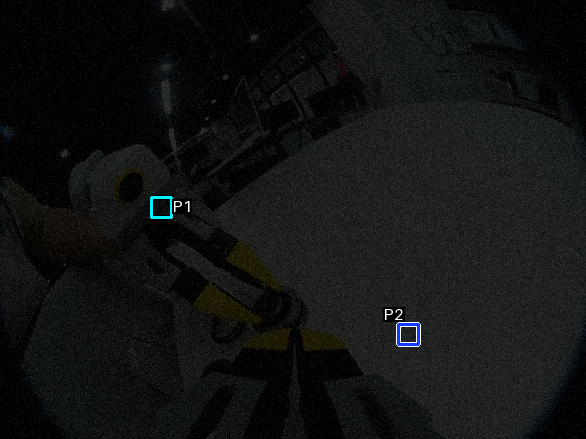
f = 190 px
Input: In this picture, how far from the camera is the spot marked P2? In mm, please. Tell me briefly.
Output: Measured from the camera, the spot marked P2 is 89 mm away.
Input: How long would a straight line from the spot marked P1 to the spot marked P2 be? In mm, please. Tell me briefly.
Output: Straight-line distance, the spot marked P1 to the spot marked P2: 216 mm.
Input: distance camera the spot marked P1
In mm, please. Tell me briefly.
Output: The spot marked P1 appears at a camera distance of 146 mm.
